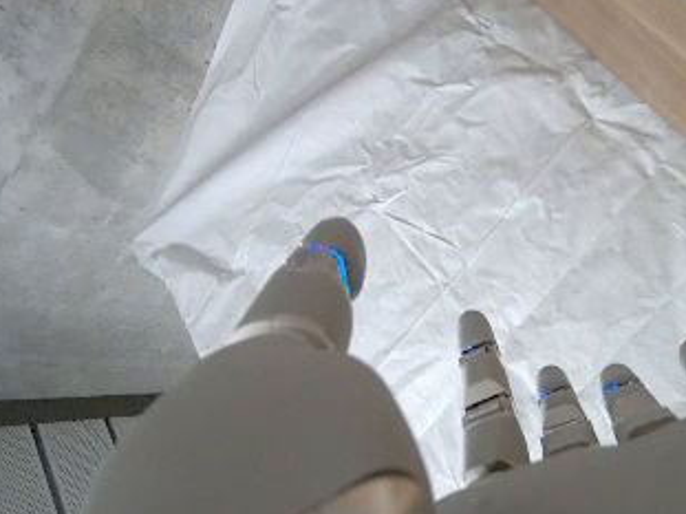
(1) what is distance of the surface at <137, 104> to the camera
(Unit: m) Tell me briefly.
Solution: Estimated at 1.17 meters.
(2) What distance is the surface at <309, 87> from the camera at, in m? Tell me briefly.
Solution: Roughly 0.97 meters.
(3) Which is further into the scene, the surface at <667, 151> or the surface at <440, 177>? Tell me briefly.
Solution: The surface at <440, 177> is deeper.
(4) How far into the scene is the surface at <40, 274>, counting from the camera, in m? Tell me briefly.
Solution: I'd estimate 1.33 meters.
(5) Work out how far the surface at <137, 104> is from the surface at <40, 274>. (Unit: m) Tell me briefly.
Solution: That's roughly 0.46 meters.
(6) Distance of the surface at <605, 212> from the lens, in m? Tell me briefly.
Solution: Roughly 0.59 meters.
